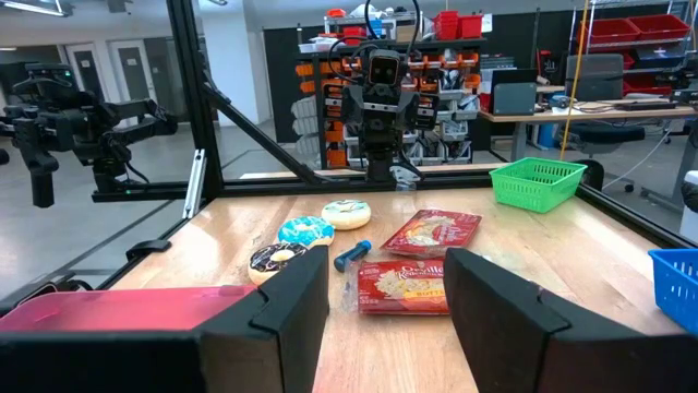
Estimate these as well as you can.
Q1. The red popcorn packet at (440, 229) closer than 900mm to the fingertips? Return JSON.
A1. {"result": true}

